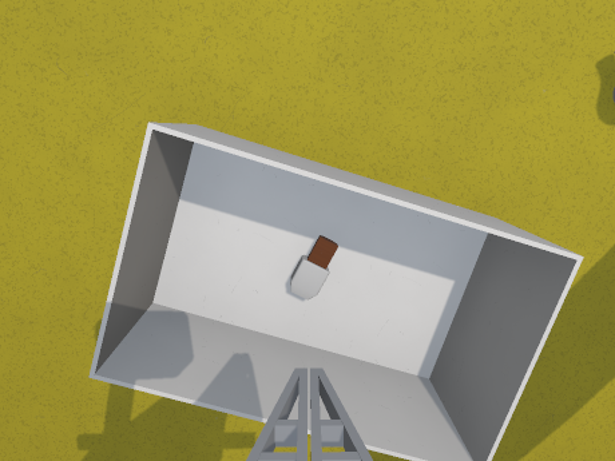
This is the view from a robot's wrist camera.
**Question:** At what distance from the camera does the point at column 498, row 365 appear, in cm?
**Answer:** 23.3 centimeters

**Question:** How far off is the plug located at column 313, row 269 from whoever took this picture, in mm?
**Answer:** 272 millimeters

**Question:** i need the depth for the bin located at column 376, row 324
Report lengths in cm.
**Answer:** 29.5 centimeters

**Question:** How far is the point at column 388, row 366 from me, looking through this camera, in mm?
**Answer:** 302 millimeters

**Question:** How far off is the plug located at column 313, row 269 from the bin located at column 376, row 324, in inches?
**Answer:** 2.4 inches

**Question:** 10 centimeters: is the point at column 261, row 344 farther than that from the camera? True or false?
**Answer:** true

